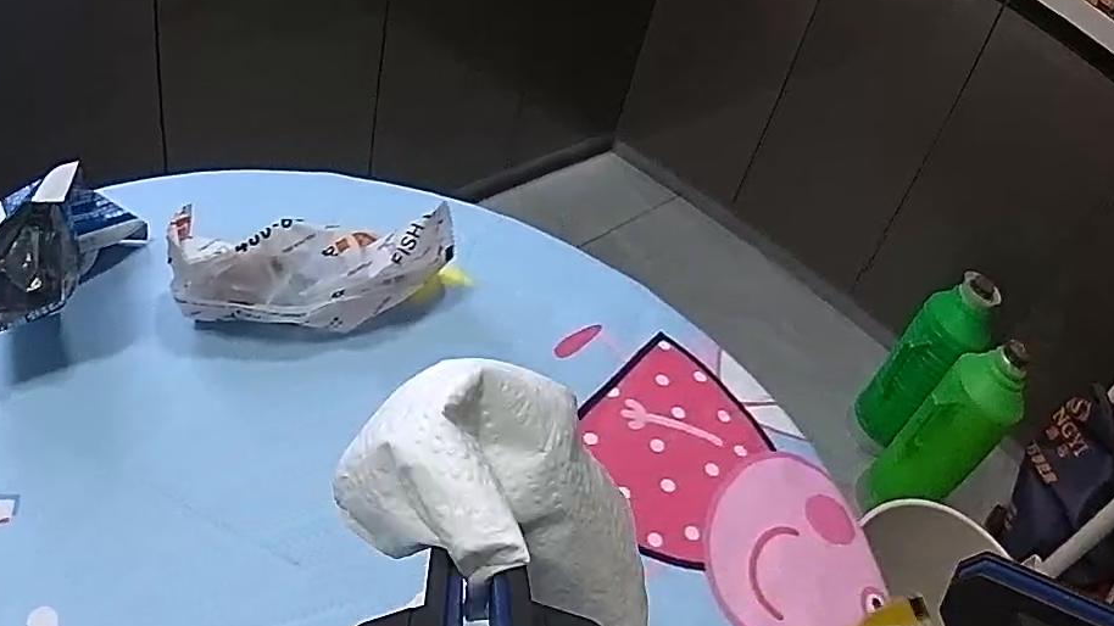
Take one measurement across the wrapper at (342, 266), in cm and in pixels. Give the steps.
True size ~ 12.8 cm
Endpoints: (172, 269), (445, 265)
Apparent size = sqrt((445 - 172)**2 + (269 - 265)**2) = 273 px
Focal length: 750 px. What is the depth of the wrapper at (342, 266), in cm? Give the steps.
Depth = focal length * true size / apparent size = 750 * 12.8 / 273 = 35.2 cm
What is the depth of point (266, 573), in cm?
26.6
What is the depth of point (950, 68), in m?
0.989
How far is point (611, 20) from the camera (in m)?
1.292
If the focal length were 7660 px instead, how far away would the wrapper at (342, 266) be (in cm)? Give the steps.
Depth = focal length * true size / apparent size = 7660 * 12.8 / 273 = 359.2 cm
